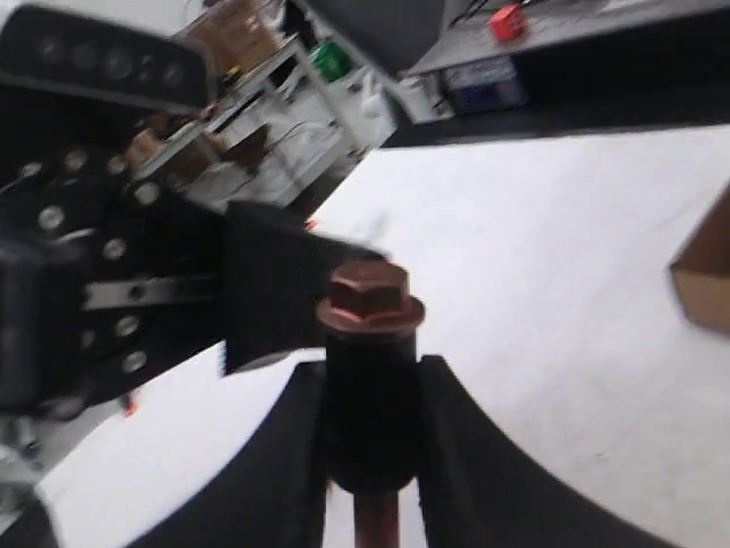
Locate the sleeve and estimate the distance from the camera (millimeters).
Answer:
(367,447), 106 millimeters

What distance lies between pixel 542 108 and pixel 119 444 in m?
0.71

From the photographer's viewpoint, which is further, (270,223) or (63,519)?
(63,519)

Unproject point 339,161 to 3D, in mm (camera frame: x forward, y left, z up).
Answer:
(2696, 124, 542)

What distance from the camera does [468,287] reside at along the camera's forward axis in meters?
0.55

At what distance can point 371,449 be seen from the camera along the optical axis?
4.16 inches

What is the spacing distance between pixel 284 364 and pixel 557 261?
1.058 feet

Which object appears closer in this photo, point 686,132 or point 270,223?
point 270,223

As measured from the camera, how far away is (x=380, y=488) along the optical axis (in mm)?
107

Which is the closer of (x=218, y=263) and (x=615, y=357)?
(x=218, y=263)

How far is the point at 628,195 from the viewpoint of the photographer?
505 millimetres

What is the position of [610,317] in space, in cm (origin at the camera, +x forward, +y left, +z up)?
(42.1, -18.2, -3.2)

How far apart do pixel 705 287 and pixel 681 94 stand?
32.2 centimetres

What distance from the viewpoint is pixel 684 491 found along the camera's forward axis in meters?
0.31

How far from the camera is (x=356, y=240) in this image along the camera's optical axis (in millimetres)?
787

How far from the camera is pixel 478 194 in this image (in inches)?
26.45

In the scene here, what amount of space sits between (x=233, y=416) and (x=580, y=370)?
39.0 cm

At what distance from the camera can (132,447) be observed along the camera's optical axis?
738 mm
